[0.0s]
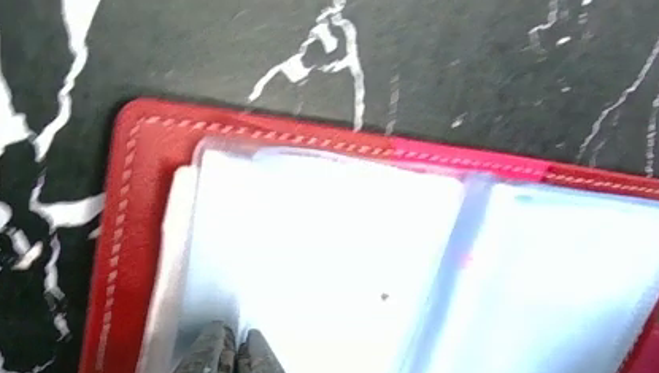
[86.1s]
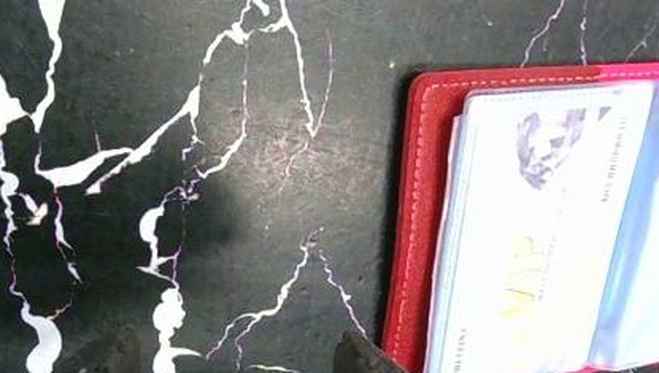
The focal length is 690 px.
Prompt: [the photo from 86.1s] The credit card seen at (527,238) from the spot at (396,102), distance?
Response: Looks like 5.6cm.

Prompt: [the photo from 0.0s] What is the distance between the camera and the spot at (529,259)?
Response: Around 17.1cm.

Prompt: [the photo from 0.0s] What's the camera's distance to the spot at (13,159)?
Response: About 12.1cm from the camera.

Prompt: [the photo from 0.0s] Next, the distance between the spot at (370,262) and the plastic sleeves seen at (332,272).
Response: It's about 0.9cm.

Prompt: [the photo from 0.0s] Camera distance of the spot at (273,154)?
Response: It's about 13.9cm away.

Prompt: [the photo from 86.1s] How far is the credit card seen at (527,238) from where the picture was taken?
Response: 20.3cm.

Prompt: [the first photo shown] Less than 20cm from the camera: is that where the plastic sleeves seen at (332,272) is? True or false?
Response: True

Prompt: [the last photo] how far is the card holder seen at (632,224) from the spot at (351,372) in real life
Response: Best guess: 13.2cm.

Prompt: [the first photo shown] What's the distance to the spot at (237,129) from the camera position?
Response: The depth is 13.6cm.

